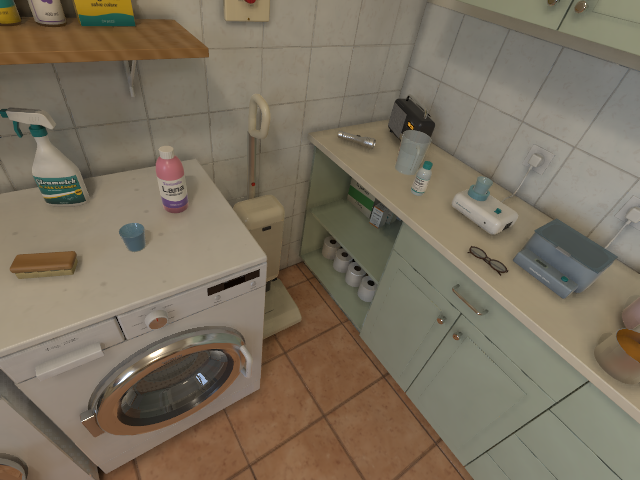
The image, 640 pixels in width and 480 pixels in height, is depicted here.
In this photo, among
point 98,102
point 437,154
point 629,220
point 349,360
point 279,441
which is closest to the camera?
point 98,102

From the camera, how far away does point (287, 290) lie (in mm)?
1946

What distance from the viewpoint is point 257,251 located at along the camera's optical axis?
0.955m

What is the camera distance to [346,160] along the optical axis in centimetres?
137.9

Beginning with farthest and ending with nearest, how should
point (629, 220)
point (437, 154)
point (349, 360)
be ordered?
point (349, 360)
point (437, 154)
point (629, 220)

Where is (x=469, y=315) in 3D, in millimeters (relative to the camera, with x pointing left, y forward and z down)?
(-473, 1094, 239)

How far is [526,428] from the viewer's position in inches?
40.98

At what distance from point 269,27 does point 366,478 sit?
166.8 centimetres

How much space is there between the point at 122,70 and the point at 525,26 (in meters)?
1.294

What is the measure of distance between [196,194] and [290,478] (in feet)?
3.596

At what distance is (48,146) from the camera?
34.29 inches

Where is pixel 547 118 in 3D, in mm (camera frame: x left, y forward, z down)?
(-786, 1194, -420)

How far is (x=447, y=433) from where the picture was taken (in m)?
1.353

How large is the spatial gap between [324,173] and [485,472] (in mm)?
1375

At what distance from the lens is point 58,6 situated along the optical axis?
776 millimetres

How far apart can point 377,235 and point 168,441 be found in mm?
1243

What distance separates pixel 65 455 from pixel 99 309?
0.550 meters

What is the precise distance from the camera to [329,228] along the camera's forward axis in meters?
1.711

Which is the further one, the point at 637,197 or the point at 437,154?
the point at 437,154

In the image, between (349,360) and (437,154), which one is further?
(349,360)

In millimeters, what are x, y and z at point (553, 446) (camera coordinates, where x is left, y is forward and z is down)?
(-663, 982, 587)

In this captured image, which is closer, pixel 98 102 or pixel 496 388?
pixel 98 102

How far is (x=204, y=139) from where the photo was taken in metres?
1.262
